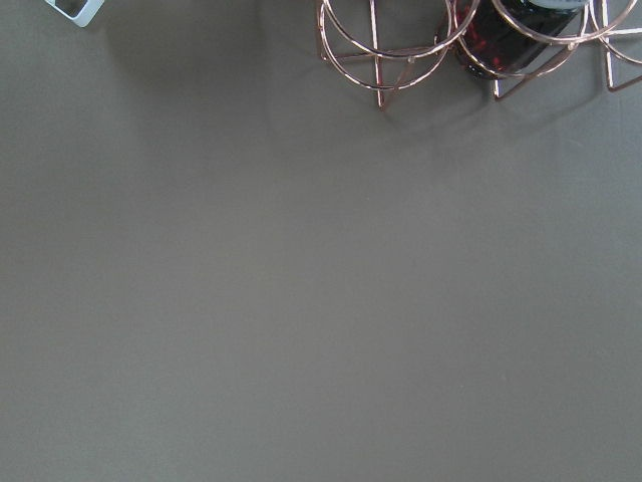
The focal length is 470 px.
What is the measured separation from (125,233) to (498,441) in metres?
0.34

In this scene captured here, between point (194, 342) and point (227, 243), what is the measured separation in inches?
3.28

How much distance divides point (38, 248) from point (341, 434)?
282 mm

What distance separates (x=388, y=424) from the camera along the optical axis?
1.217 ft

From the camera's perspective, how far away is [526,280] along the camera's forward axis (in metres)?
0.37

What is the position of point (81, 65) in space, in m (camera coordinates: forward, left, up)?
(0.364, 0.188, 0.139)

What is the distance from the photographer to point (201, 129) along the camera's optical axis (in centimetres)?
36.5

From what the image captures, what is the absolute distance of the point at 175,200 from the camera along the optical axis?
0.37 m

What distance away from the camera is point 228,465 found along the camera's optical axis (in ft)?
1.22

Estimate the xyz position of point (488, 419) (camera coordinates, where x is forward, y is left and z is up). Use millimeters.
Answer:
(370, -132, -139)

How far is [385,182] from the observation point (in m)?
0.36

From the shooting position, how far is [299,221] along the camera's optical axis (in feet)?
1.20

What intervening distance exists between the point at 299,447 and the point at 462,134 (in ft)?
0.92

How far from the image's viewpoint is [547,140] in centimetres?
36.4

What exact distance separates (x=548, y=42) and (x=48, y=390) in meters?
0.43

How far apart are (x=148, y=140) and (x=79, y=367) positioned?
0.619ft

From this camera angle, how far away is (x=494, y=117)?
36.3cm

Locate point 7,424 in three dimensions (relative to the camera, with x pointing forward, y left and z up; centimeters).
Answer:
(37.3, 25.3, -14.5)
